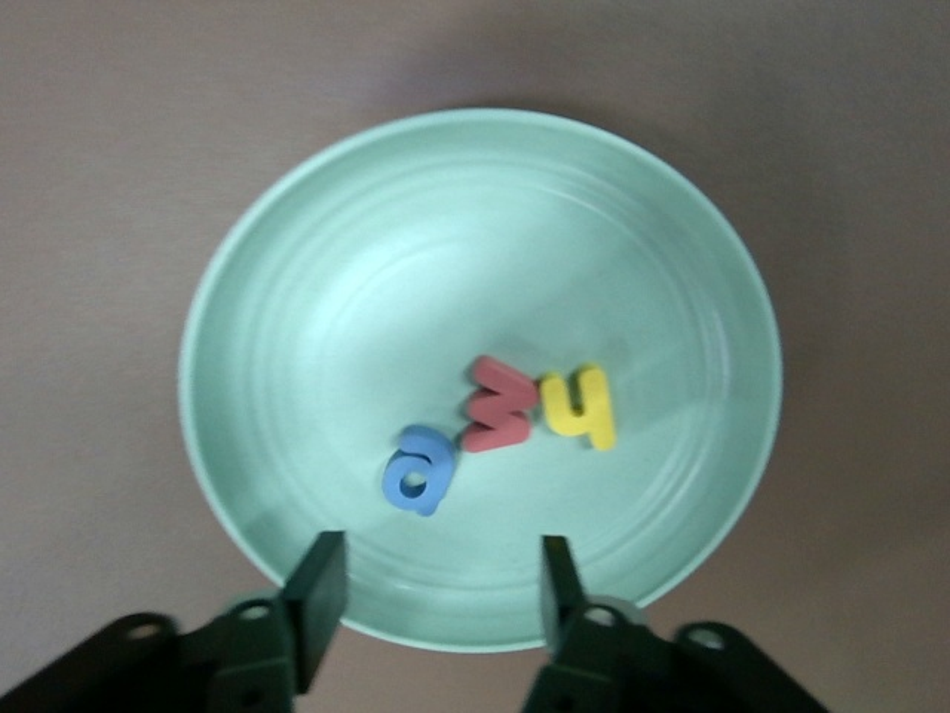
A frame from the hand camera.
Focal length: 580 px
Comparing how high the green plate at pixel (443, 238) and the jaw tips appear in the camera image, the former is higher.
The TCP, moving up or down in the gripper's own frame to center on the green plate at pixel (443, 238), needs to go 10.1 centimeters up.
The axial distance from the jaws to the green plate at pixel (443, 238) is 3.8 centimeters.
